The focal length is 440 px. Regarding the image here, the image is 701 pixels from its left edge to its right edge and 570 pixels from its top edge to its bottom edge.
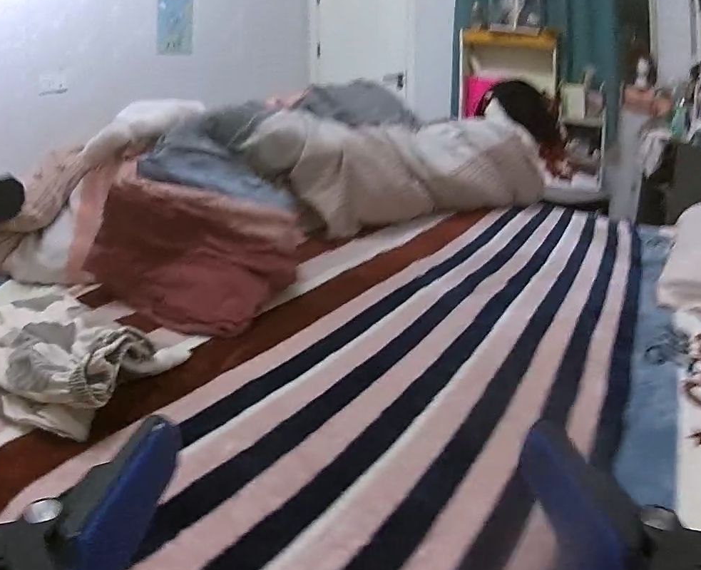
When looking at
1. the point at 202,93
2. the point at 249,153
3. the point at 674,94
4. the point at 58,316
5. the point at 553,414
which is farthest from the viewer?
the point at 202,93

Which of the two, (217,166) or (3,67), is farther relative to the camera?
(3,67)

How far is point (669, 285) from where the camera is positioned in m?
0.62

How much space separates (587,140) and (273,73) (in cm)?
233.8

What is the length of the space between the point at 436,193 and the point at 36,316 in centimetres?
86.1

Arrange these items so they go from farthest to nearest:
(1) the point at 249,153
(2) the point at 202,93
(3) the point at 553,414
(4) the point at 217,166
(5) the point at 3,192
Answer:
(2) the point at 202,93 → (1) the point at 249,153 → (4) the point at 217,166 → (3) the point at 553,414 → (5) the point at 3,192

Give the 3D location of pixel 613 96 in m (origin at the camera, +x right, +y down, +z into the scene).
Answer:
(1.642, -1.189, 2.206)

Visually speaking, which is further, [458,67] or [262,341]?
[458,67]

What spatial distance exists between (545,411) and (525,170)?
2.868 feet

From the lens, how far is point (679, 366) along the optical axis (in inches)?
17.68

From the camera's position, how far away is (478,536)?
0.27 metres

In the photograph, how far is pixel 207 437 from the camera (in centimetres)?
36.7

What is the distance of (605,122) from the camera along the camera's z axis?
7.355 ft

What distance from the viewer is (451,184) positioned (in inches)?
40.14

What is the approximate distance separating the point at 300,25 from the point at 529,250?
3.24 metres

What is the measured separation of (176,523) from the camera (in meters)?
0.27

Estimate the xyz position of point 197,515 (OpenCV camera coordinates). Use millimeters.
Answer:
(-115, 173, 284)

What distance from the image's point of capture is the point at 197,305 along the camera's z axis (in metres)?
0.56

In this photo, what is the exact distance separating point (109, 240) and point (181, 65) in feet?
7.88

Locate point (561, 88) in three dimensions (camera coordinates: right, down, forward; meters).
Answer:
(1.311, -1.228, 2.313)

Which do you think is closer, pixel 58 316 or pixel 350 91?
pixel 58 316

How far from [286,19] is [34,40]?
2056 mm

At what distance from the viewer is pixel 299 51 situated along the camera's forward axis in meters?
3.30
